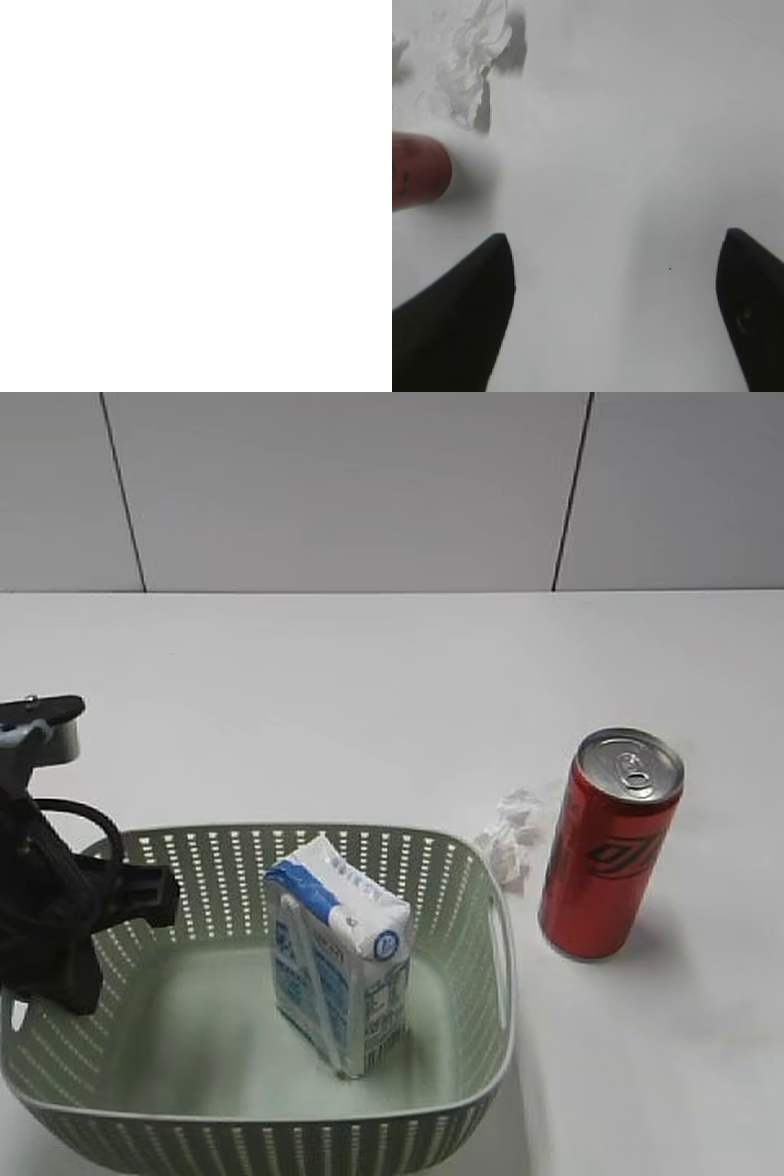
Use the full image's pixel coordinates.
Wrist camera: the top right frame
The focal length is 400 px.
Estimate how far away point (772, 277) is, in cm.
9.1
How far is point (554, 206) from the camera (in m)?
0.313
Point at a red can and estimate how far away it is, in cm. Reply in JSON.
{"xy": [396, 175], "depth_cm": 22.4}
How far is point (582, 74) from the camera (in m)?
0.309
